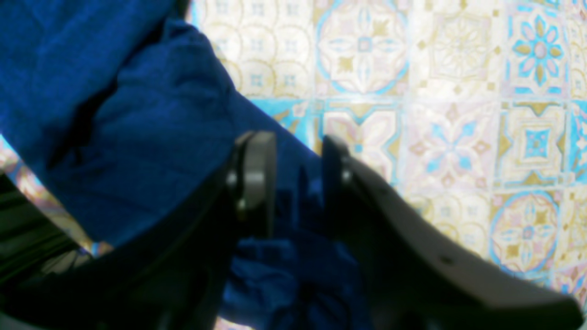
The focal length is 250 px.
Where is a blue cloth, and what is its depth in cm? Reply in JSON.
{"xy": [127, 113], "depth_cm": 17.6}
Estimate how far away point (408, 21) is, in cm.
22.2
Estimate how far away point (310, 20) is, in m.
0.212
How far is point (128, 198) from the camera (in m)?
0.178
